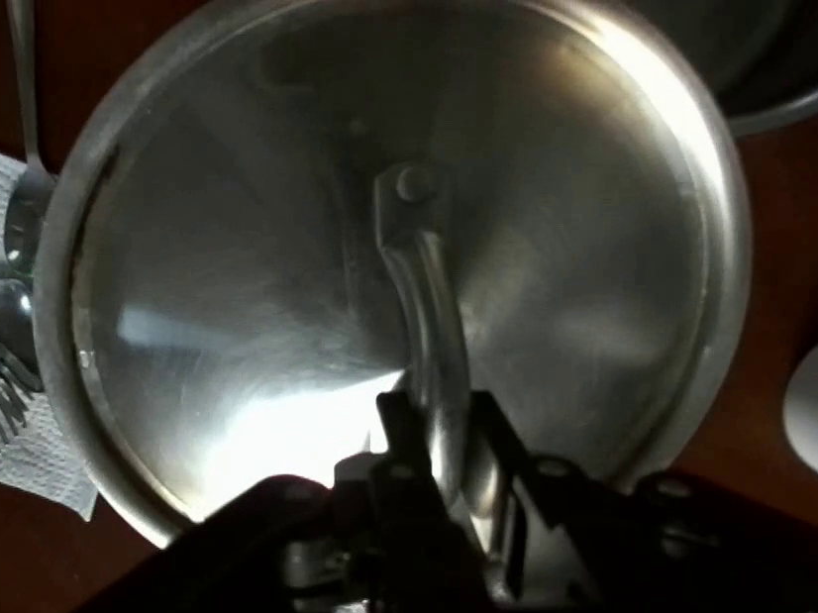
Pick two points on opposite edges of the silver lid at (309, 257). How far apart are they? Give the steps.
True size ≈ 17.4 cm
Endpoints: (36, 293), (747, 200)
Size in the image = sqrt((747 - 36)^2 + (293 - 200)^2) = 717 px
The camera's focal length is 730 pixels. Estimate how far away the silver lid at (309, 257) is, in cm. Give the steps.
Distance from the camera = focal length * true size / size in the image = 730 * 17.4 / 717 = 17.7 cm
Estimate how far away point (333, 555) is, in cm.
12.0
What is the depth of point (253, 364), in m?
0.184
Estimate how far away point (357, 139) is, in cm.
17.2
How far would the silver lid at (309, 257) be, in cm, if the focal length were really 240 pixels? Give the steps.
Distance from the camera = focal length * true size / size in the image = 240 * 17.4 / 717 = 5.8 cm
